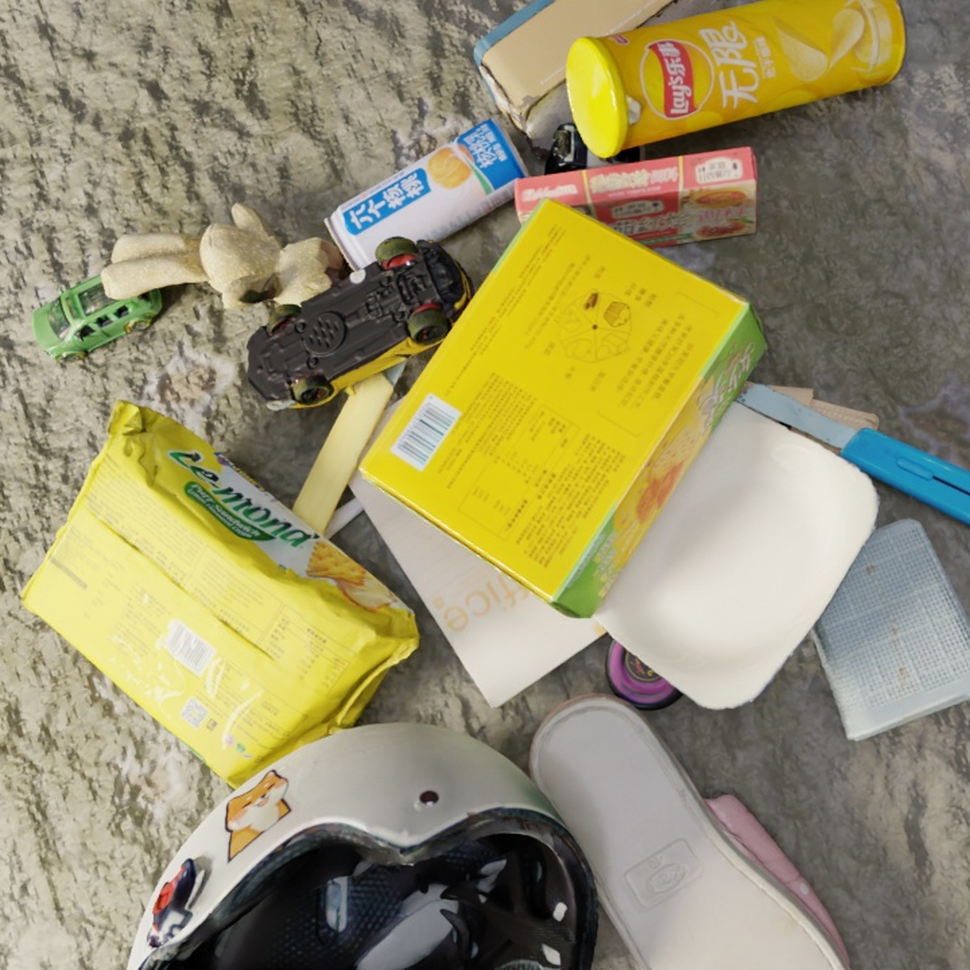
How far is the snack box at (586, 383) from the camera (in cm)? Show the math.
Opposite edges: (661, 255), (466, 548)
Actual span ~ 21.3 cm
Span in the image = sqrt((661 - 466)**2 + (548 - 255)**2) = 352 px
Focal length ~ 1240 px
Depth = focal length * actual span / span in the image = 1240 * 21.3 / 352 = 75.0 cm
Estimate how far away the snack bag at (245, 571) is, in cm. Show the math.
Opposite edges: (77, 495), (358, 719)
Actual span ~ 22.6 cm
Span in the image = sqrt((358 - 77)**2 + (719 - 495)**2) = 359 px
Depth = focal length * actual span / span in the image = 1240 * 22.6 / 359 = 78.1 cm
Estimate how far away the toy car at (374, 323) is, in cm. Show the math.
Opposite edges: (255, 391), (459, 262)
Actual span ~ 15.4 cm
Span in the image = sqrt((459 - 255)**2 + (391 - 262)**2) = 241 px
Depth = focal length * actual span / span in the image = 1240 * 15.4 / 241 = 79.2 cm
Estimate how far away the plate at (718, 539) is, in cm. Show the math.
Opposite edges: (820, 443), (663, 678)
Actual span ~ 16.8 cm
Span in the image = sqrt((820 - 663)**2 + (678 - 443)**2) = 283 px
Depth = focal length * actual span / span in the image = 1240 * 16.8 / 283 = 73.6 cm
